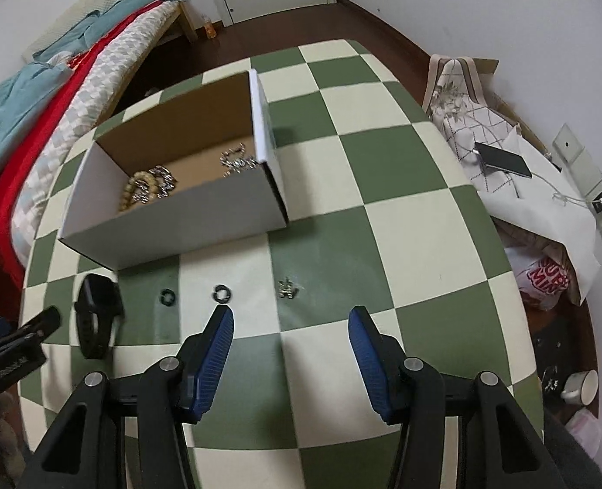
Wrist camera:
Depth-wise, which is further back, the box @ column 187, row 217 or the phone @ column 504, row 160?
the phone
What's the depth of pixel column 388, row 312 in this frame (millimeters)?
162 mm
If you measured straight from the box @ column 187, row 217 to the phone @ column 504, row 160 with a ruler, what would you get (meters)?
0.633 m
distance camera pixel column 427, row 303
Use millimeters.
160 mm
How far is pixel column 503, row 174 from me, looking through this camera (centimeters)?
44.6 cm
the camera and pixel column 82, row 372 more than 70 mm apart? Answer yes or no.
yes
